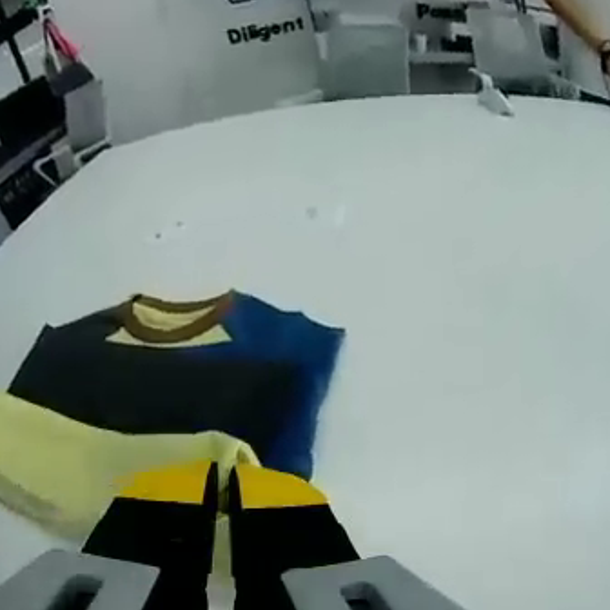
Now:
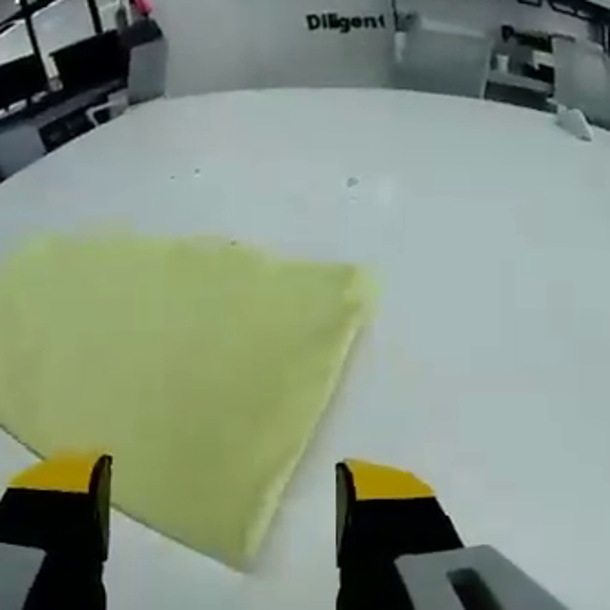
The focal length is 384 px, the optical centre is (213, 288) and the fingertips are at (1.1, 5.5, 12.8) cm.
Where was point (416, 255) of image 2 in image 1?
[373, 272]
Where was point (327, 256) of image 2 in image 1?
[304, 292]
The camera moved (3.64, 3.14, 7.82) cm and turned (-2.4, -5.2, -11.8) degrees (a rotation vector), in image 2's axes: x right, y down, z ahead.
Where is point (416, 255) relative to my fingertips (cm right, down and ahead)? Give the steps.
Same point in image 1: (373, 272)
Lens distortion: too large to triangulate
Depth by eye ~ 27.4 cm
Right of the camera ~ 16.1 cm
Down from the camera ~ -2.6 cm
From the fingertips = (right, down, depth) - fingertips = (16.1, -2.6, 27.4) - (1.1, 5.5, 12.8) = (15.0, -8.1, 14.6) cm
If I closed now, would that point be between the fingertips? no
